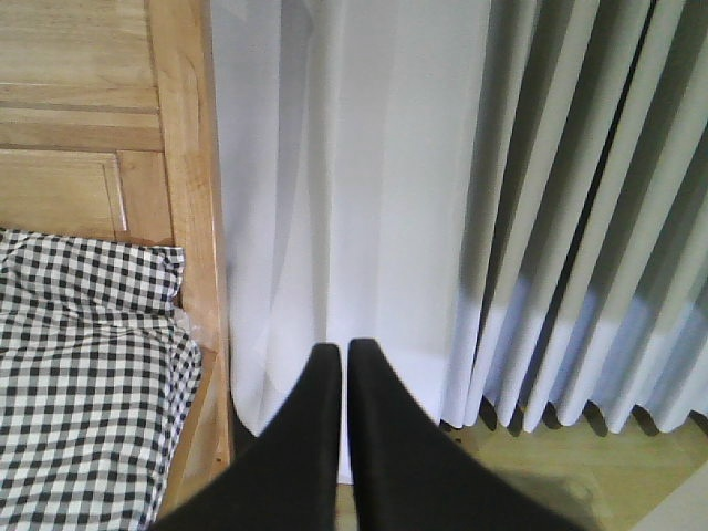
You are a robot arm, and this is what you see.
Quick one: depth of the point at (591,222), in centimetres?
103.0 centimetres from the camera.
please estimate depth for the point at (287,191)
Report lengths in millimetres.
916 millimetres from the camera.
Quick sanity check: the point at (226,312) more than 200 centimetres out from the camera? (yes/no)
no
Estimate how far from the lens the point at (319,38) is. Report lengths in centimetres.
The point at (319,38) sits about 78.1 centimetres away.
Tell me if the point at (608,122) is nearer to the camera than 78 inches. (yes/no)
yes
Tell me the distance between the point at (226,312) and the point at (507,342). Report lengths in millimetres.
649 millimetres
